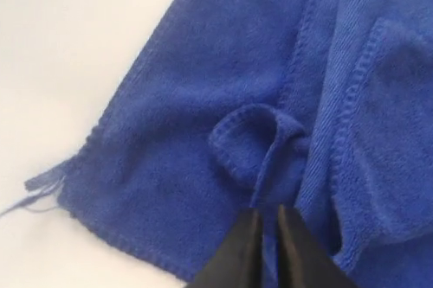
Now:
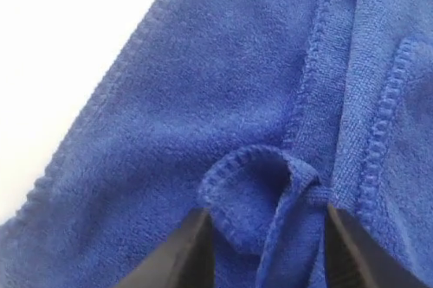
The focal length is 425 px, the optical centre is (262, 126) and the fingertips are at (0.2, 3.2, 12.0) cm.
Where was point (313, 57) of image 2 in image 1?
[304, 34]
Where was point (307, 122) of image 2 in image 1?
[297, 87]
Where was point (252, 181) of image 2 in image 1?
[250, 132]
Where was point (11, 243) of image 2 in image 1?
[75, 172]
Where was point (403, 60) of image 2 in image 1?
[376, 36]
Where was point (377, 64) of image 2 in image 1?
[353, 39]
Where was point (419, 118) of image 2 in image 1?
[389, 84]
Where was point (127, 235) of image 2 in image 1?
[157, 171]
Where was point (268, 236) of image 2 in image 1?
[259, 173]
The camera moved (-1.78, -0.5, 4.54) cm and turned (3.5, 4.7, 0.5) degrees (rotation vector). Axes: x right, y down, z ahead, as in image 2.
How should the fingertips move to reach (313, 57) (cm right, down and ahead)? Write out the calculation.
Same point in image 1: (304, 34)
Lens distortion: small
With the camera's turn undone = (304, 34) rotated by (-3.5, -4.7, -0.5) degrees = (268, 61)
Disparity in x = 268 − 313 = -45 px
Pixels from centre = 268 − 262 = 6 px
Depth = (focal length × move right − pixels from centre × move ahead) ÷ disparity = (425 × (-1.78) − 6 × 4.54) ÷ (-45) = (-756.5 − 27.24) ÷ (-45) = -783.74 ÷ (-45) = 17.4 cm
Right of the camera = (x − centre x) × depth ÷ focal length = (313 − 262) × 17.4 ÷ 425 = 2.1 cm
Down from the camera = (y − centre y) × depth ÷ focal length = (57 − 126) × 17.4 ÷ 425 = -2.8 cm
From the fingertips = (right, down, depth) − fingertips = (2.1, -2.8, 17.4) − (0.2, 3.2, 12.0) = (1.9, -6.0, 5.4) cm
Between the fingers? no
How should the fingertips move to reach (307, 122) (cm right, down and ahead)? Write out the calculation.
Same point in image 1: (297, 87)
Lens distortion: small
With the camera's turn undone = (297, 87) rotated by (-3.5, -4.7, -0.5) degrees = (262, 113)
Disparity in x = 262 − 307 = -45 px
Pixels from centre = 262 − 262 = 0 px
Depth = (focal length × move right − pixels from centre × move ahead) ÷ disparity = (425 × (-1.78) − 0 × 4.54) ÷ (-45) = (-756.5 − 0) ÷ (-45) = -756.5 ÷ (-45) = 16.8 cm
Right of the camera = (x − centre x) × depth ÷ focal length = (307 − 262) × 16.8 ÷ 425 = 1.8 cm
Down from the camera = (y − centre y) × depth ÷ focal length = (122 − 126) × 16.8 ÷ 425 = -0.2 cm
From the fingertips = (right, down, depth) − fingertips = (1.8, -0.2, 16.8) − (0.2, 3.2, 12.0) = (1.6, -3.4, 4.8) cm
Between the fingers? no
